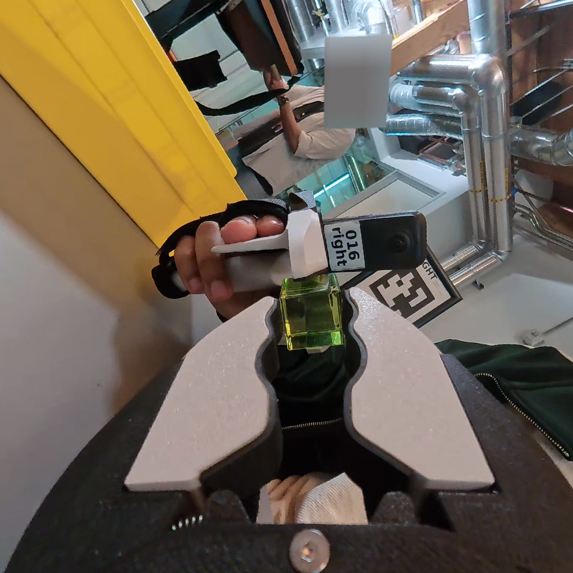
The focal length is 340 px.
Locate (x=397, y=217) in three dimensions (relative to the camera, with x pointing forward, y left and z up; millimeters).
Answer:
(260, -88, 51)

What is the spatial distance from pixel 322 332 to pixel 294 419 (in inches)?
13.21

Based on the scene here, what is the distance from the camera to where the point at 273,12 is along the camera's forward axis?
146.2cm

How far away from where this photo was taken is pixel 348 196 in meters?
5.076

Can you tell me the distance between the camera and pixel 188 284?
25.0 cm

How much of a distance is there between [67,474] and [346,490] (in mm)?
313

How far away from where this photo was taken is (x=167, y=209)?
0.335 m

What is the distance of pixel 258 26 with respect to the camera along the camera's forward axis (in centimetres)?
150.9

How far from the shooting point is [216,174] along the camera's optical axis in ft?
1.060

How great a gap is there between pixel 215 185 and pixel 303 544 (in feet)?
1.036

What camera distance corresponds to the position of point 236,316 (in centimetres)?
11.2

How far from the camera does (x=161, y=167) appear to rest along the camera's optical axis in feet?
1.035

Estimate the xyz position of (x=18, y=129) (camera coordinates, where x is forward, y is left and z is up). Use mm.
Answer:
(252, 174, 100)

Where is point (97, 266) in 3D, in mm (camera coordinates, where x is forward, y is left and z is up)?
(235, 121, 11)

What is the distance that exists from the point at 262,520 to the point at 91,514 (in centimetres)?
20.9

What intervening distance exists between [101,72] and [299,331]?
261mm

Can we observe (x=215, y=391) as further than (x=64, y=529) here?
Yes

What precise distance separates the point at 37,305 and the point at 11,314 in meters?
0.015

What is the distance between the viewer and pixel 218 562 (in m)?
0.046
